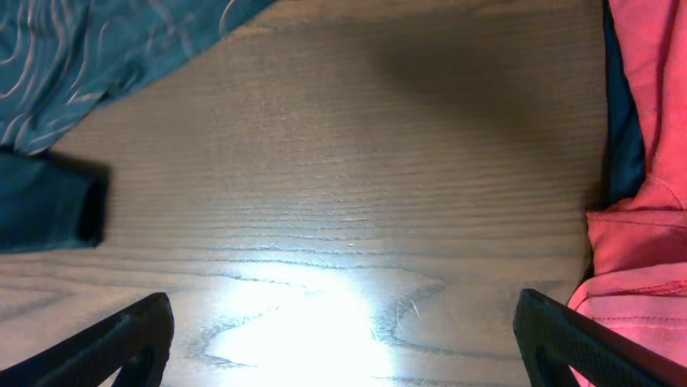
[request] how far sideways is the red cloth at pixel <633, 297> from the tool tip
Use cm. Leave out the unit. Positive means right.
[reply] 16.9
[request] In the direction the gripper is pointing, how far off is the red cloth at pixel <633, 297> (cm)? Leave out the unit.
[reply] 8.6
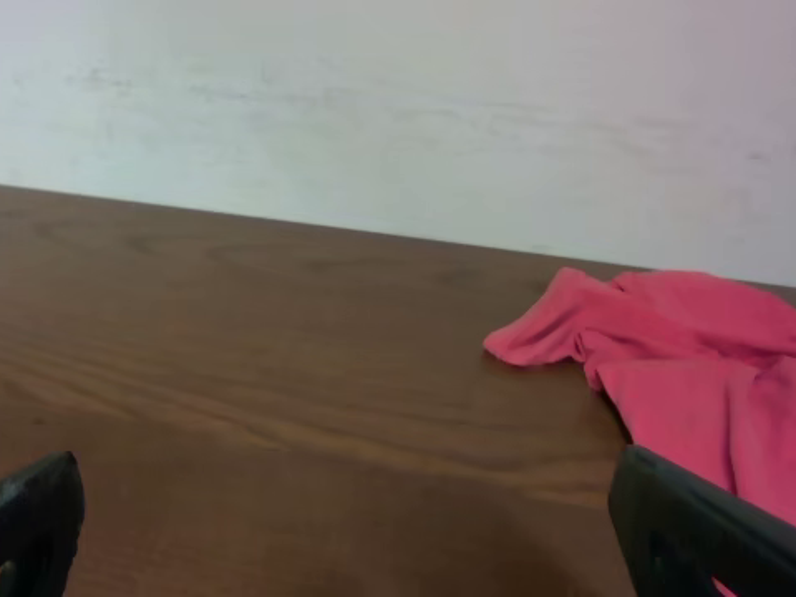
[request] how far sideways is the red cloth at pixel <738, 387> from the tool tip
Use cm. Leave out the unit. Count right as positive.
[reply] 24.9
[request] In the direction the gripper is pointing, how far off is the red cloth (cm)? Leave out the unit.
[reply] 21.2
